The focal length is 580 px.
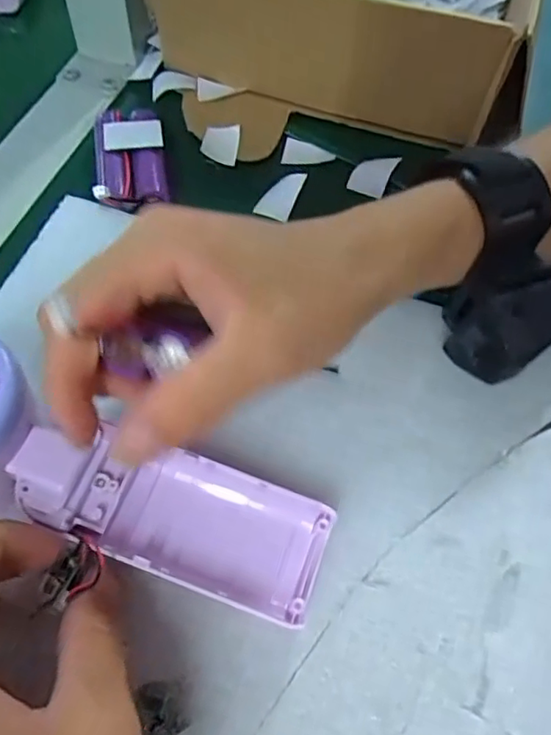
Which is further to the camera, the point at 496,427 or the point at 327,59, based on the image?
the point at 327,59

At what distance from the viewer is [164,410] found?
17.1 cm

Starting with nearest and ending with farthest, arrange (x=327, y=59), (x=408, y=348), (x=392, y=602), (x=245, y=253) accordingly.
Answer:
(x=245, y=253), (x=392, y=602), (x=408, y=348), (x=327, y=59)

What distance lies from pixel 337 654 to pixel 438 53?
28.6 cm

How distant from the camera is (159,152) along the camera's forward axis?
308 mm

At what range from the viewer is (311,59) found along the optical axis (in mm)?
317

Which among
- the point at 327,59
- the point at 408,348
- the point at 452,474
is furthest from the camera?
the point at 327,59

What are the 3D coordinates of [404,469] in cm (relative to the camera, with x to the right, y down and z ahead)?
(5.3, 4.2, 23.7)

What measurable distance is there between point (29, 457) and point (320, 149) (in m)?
0.240

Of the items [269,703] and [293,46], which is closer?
[269,703]

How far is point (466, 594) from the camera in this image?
21.1cm

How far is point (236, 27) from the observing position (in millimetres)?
319

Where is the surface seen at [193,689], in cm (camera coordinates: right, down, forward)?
(-2.8, 10.9, 19.6)

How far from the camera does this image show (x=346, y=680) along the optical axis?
7.75 inches

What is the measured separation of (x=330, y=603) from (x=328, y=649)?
0.59 inches

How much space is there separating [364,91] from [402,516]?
0.237m

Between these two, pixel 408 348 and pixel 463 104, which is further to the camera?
pixel 463 104

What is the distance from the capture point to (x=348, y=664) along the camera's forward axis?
7.85 inches

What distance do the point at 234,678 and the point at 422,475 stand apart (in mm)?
104

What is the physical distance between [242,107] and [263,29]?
4.5cm

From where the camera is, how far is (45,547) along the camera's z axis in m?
0.180

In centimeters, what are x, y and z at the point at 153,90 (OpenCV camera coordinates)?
(-7.6, -17.2, 36.0)

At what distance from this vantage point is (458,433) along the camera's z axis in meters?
0.248
